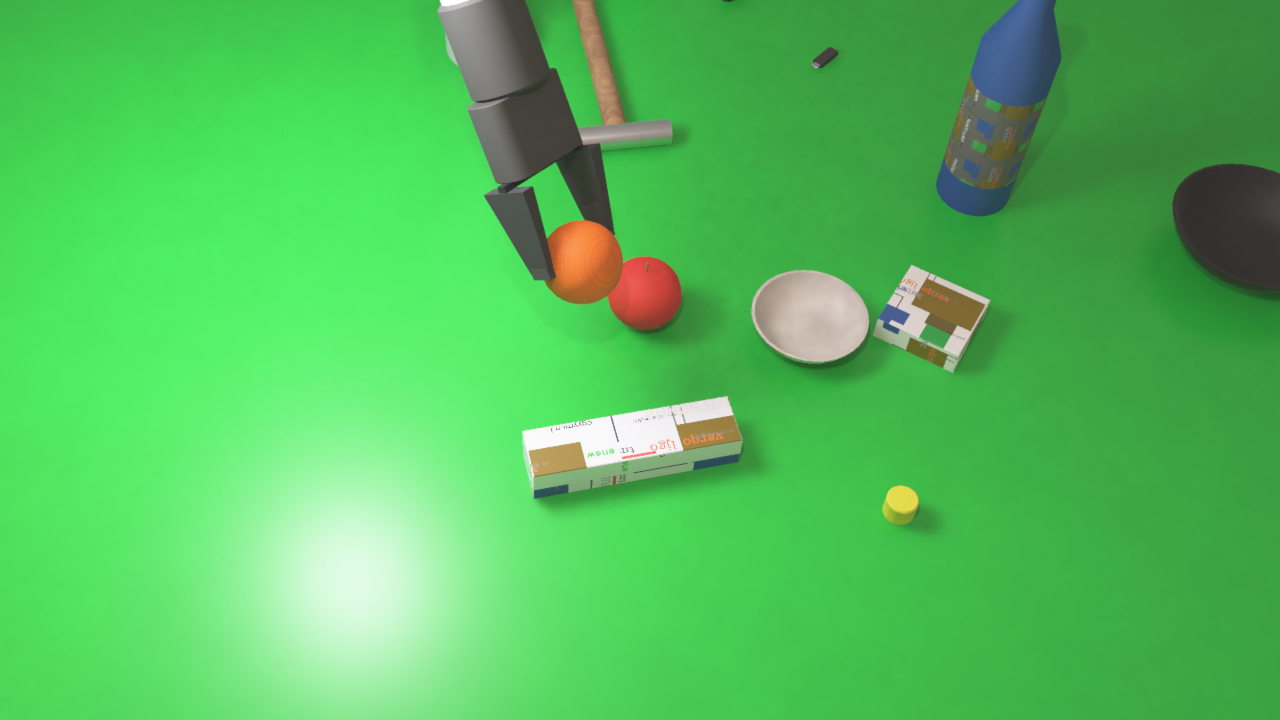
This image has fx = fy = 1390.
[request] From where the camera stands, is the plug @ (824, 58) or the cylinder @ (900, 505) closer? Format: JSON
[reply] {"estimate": "cylinder"}
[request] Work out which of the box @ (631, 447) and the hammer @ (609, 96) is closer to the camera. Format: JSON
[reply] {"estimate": "box"}
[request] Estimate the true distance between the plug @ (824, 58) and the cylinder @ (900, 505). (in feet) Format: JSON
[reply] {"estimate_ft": 2}
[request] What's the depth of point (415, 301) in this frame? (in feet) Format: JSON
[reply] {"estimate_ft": 4}
